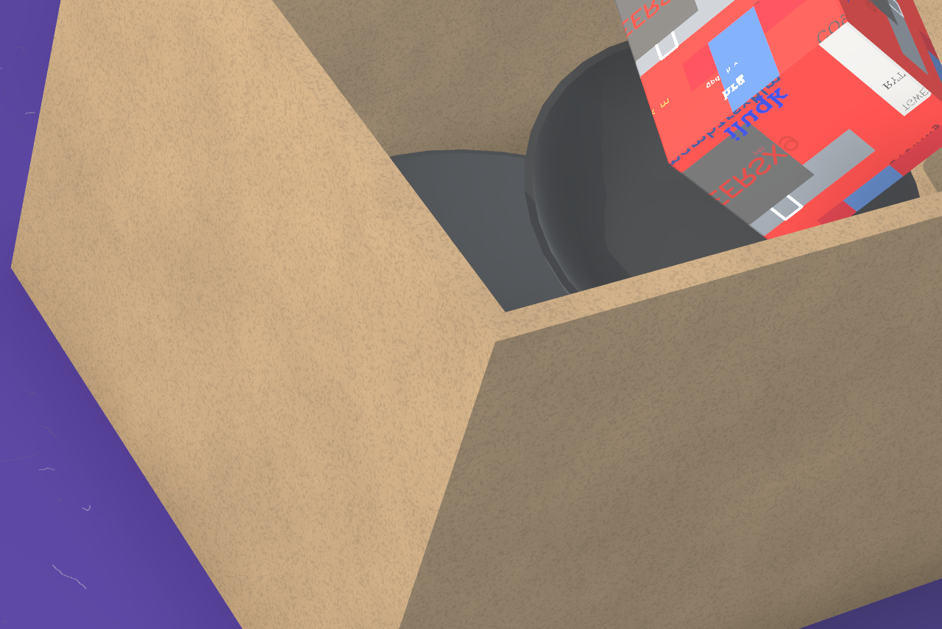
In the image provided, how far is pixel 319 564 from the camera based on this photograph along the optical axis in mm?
1112

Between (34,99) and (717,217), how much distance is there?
0.296 m

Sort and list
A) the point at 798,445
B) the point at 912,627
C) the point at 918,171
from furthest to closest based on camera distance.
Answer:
the point at 918,171, the point at 912,627, the point at 798,445

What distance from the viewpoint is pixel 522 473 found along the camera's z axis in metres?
1.046

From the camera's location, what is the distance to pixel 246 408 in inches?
44.52

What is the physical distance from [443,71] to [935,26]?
0.679 ft

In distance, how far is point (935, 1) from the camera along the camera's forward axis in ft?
4.457

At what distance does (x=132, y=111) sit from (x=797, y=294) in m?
0.246

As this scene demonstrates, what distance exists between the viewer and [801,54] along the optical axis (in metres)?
1.070

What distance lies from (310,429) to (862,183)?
0.200 metres

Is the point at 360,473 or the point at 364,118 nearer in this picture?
the point at 360,473

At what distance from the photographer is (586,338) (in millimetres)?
1009

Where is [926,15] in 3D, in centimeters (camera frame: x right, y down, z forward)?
(18.5, -12.2, 136.5)

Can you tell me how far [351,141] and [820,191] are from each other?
6.78 inches

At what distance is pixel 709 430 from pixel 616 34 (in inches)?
11.97

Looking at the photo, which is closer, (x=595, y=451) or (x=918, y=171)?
(x=595, y=451)

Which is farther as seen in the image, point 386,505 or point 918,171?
point 918,171

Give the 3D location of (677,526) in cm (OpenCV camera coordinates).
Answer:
(6.9, 7.1, 112.6)

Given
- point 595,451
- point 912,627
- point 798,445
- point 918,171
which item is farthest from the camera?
point 918,171

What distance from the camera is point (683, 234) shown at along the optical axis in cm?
120.9

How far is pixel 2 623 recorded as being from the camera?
115.1cm

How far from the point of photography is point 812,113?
1086 mm

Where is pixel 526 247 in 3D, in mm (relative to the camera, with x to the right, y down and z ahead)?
(21, -26, 1287)
